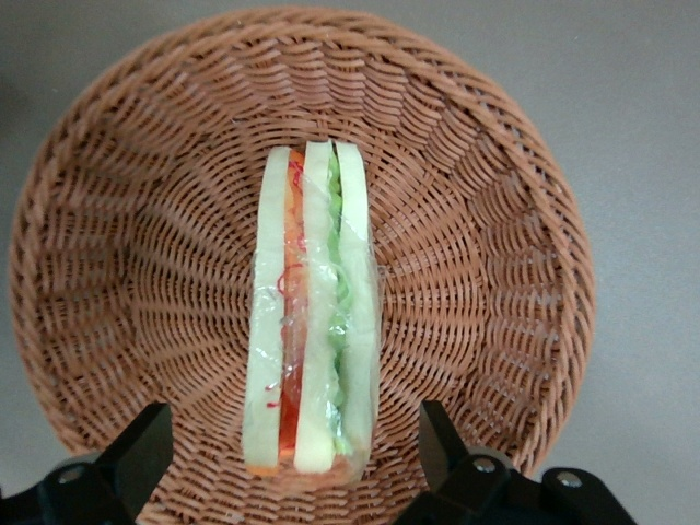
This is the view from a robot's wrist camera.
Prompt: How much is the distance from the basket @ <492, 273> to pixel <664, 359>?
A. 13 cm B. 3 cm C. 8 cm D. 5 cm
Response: A.

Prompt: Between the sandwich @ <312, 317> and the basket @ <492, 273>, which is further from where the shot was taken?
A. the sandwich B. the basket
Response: B.

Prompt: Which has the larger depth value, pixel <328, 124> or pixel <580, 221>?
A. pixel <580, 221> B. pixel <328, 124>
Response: B.

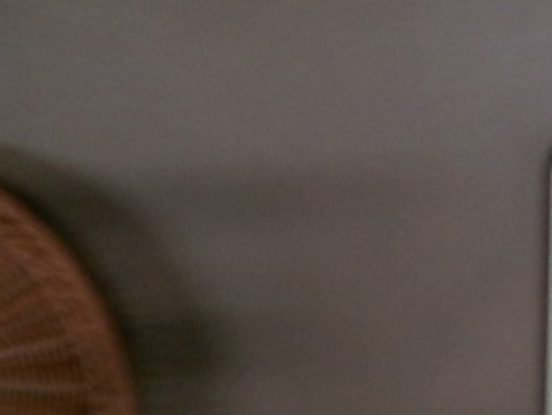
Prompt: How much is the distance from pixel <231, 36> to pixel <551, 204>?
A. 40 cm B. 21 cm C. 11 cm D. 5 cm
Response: B.

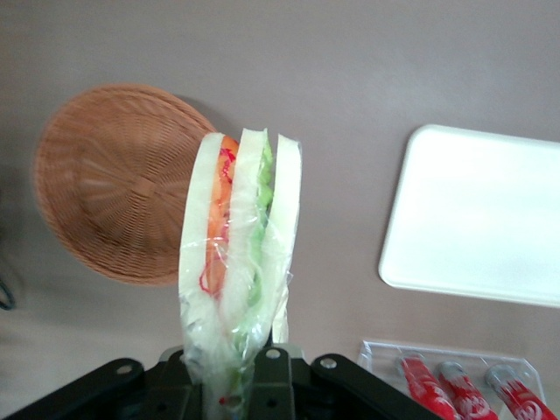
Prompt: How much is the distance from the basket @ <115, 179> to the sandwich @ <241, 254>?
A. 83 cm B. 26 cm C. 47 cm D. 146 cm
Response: C.

